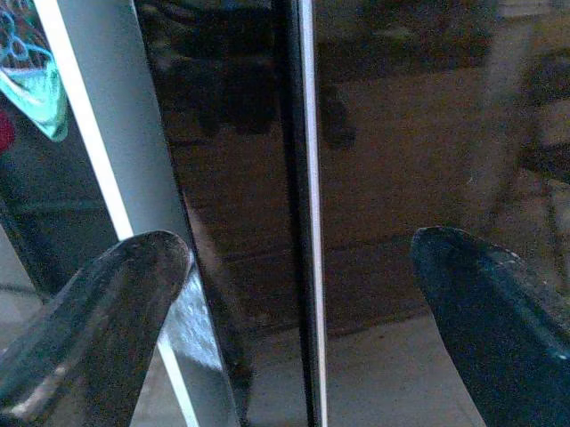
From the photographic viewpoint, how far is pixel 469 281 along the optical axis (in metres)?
0.077

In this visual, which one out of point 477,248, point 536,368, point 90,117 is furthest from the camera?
point 90,117

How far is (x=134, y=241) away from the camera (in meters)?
0.087

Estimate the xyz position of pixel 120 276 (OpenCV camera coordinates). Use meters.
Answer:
(-0.032, 0.013, 0.070)

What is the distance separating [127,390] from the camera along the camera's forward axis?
7.1 centimetres

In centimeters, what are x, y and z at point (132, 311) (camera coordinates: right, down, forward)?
(-3.0, 2.0, 7.1)

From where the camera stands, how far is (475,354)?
73 millimetres

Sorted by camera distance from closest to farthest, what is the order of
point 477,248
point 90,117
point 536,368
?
1. point 536,368
2. point 477,248
3. point 90,117

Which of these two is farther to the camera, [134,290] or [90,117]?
[90,117]

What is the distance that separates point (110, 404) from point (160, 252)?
0.033 m

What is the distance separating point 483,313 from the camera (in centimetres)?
7.0

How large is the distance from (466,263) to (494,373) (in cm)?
2.2

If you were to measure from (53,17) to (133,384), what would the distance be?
290mm

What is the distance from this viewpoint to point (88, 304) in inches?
2.47

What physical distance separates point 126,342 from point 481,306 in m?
0.069

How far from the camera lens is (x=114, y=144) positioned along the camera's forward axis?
312mm

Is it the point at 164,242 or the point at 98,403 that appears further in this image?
the point at 164,242

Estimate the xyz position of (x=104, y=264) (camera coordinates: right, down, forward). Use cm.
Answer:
(-3.6, 1.1, 7.2)

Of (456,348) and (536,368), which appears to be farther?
(456,348)

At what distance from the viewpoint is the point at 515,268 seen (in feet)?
0.235

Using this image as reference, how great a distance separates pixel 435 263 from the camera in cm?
8.7
